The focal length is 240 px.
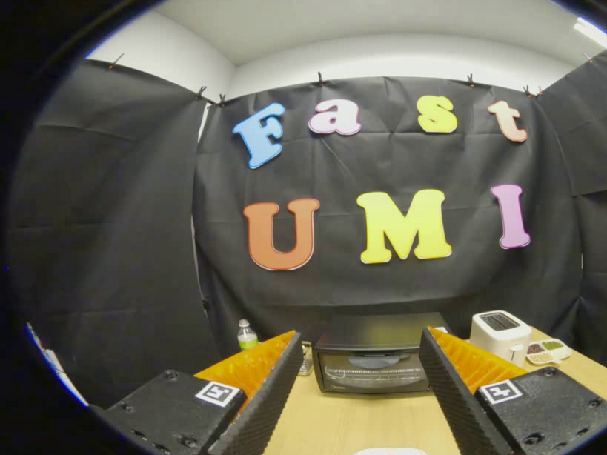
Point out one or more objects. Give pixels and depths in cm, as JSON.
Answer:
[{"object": "white toaster", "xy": [501, 334], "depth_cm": 38.3}, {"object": "bottle", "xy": [247, 335], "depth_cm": 62.4}, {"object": "closed toaster oven", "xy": [372, 361], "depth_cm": 42.8}, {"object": "wooden table", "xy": [333, 424], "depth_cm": 35.6}]

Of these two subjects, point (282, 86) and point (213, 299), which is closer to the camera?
point (213, 299)

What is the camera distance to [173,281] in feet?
2.676

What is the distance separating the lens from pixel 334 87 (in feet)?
3.409

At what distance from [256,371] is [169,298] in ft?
2.857

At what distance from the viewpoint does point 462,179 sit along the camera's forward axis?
819 millimetres

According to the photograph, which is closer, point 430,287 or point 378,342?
point 378,342

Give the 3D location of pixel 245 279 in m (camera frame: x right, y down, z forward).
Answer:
(-0.238, 0.230, 0.931)

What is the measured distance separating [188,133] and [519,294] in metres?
1.704

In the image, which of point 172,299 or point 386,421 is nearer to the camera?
point 386,421

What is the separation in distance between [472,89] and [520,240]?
970 millimetres

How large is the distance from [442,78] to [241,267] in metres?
1.460

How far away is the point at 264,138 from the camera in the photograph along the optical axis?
1.051m

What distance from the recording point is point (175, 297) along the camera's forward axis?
0.802m

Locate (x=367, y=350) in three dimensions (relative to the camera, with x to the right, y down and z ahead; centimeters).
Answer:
(12.1, 29.2, 42.9)

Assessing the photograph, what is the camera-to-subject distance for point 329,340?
497 millimetres

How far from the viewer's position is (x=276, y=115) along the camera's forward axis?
106.9 cm

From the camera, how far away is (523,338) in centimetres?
33.6
